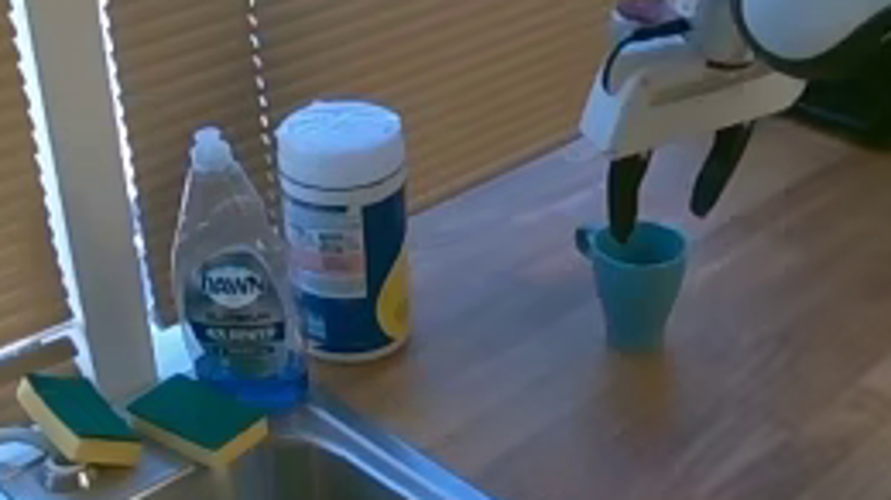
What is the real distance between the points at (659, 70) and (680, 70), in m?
0.020
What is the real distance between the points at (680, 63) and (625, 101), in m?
0.048
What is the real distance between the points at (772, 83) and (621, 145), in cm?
14.3
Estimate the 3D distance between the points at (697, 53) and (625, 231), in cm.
15.8
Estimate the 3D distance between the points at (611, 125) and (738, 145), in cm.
15.9
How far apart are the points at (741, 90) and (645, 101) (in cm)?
9.8
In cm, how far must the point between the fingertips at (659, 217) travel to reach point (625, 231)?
5.1
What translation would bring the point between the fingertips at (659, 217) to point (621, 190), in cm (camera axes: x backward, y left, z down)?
5.8, 3.7, -1.8
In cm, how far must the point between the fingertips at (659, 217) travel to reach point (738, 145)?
8.3
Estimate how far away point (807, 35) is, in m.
0.796
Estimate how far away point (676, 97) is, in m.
0.971
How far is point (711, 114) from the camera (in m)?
1.006
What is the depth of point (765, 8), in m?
0.801
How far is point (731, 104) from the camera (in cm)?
101.3
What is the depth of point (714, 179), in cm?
108.3
